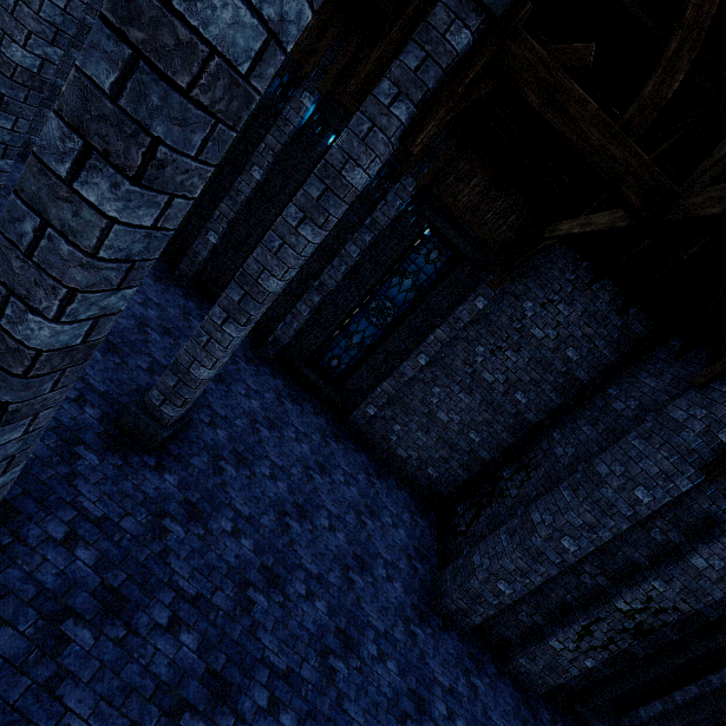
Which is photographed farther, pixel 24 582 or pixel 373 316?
pixel 373 316

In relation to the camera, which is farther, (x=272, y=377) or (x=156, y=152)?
(x=272, y=377)

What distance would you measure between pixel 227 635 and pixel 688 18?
824cm

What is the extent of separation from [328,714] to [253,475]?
3.51 m

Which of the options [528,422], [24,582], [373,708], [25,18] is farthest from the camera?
[528,422]

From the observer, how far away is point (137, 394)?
6320 millimetres

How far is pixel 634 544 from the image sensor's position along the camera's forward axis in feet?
22.7

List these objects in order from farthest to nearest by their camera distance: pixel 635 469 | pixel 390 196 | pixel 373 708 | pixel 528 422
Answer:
pixel 528 422
pixel 390 196
pixel 635 469
pixel 373 708

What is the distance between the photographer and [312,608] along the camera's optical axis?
574 centimetres

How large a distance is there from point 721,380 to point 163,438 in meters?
8.75

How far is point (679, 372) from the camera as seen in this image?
7374 mm

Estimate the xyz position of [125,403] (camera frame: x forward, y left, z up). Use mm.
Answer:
(6036, 3811, -633)

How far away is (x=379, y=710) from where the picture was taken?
533 centimetres

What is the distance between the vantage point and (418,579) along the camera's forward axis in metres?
8.02

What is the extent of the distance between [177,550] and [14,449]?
126 inches

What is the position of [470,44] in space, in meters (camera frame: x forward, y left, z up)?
(3.82, -1.10, 3.27)

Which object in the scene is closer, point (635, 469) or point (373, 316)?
point (635, 469)

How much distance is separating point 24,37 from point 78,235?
4969 mm

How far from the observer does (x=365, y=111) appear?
405cm

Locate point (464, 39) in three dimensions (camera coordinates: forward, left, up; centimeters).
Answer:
(374, -101, 325)

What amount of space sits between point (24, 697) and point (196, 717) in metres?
1.57

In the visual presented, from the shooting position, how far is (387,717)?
17.5ft

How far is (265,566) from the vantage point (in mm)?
5688
